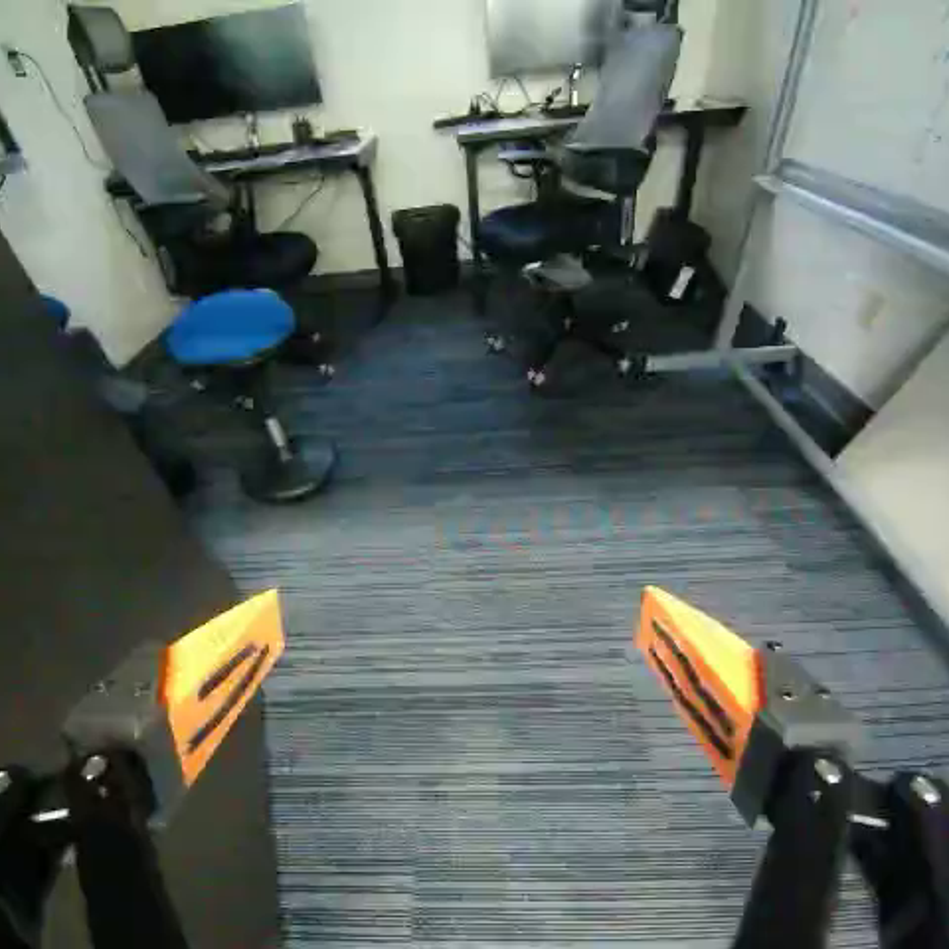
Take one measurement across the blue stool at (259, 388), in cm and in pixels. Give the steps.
True span ≈ 59.6 cm
Opposite edges: (213, 295), (312, 493)
Span in pixels = sqrt((312 - 213)^2 + (493 - 295)^2) = 221 px
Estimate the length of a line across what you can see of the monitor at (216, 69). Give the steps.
True span ≈ 80.0 cm
Opposite edges: (145, 82), (310, 53)
Span in pixels = sqrt((310 - 145)^2 + (82 - 53)^2) = 168 px
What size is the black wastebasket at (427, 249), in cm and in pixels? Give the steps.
True span ≈ 29.7 cm
Opposite edges: (402, 253), (455, 246)
Span in pixels = sqrt((455 - 402)^2 + (253 - 246)^2) = 53 px
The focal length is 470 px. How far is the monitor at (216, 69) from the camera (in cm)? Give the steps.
Depth = focal length * true span / span in pixels = 470 * 80.0 / 168 = 223.8 cm
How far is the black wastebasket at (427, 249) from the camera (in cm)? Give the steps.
Depth = focal length * true span / span in pixels = 470 * 29.7 / 53 = 263.4 cm
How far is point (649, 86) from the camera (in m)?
1.408
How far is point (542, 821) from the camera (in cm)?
82.1
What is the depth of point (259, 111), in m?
2.283
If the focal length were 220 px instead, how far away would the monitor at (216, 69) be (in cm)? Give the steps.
Depth = focal length * true span / span in pixels = 220 * 80.0 / 168 = 104.8 cm
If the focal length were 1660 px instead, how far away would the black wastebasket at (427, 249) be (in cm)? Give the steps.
Depth = focal length * true span / span in pixels = 1660 * 29.7 / 53 = 930.2 cm
